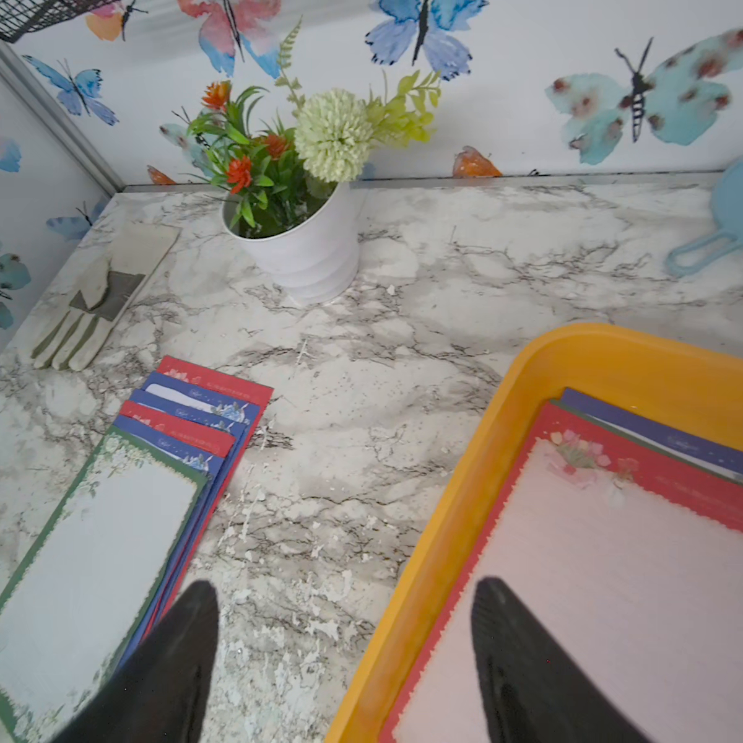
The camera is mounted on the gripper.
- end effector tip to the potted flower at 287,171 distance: 13.4 inches
